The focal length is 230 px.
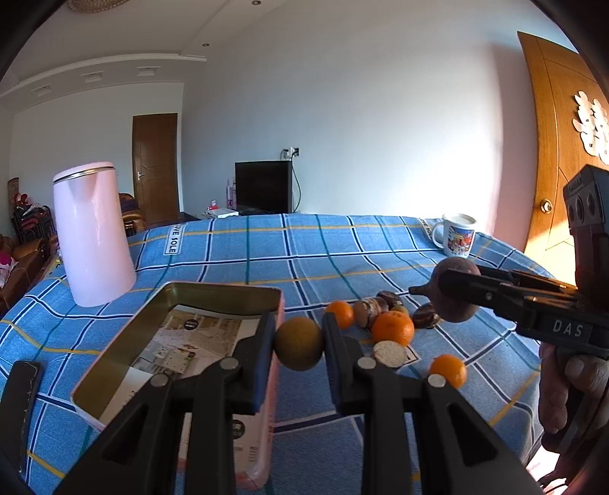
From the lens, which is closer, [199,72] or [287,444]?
[287,444]

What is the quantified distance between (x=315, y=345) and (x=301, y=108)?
1894 mm

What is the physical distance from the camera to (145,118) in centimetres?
285.7

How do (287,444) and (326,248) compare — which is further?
(326,248)

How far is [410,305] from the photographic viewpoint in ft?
0.991

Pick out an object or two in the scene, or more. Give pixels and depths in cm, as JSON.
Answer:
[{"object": "yellow-brown fruit", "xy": [299, 343], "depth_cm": 10.3}, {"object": "blue checked cloth", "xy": [267, 251], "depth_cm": 44.1}, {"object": "open tin", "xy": [179, 305], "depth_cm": 27.0}]

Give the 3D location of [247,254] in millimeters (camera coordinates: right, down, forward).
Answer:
(-95, -11, 432)

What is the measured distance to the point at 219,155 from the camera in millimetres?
2602

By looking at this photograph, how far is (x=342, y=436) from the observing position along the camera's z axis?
0.136 meters

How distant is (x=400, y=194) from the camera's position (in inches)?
49.04

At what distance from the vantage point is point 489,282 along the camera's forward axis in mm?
105

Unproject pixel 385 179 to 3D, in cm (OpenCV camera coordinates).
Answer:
(53.2, -49.4, 128.4)

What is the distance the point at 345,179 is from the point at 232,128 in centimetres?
163.0

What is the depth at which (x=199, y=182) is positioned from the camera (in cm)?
320.2

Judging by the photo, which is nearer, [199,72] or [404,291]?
[404,291]

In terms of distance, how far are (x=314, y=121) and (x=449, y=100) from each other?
3.233 ft

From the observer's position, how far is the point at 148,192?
3.440 meters

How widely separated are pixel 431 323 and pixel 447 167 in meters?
1.136
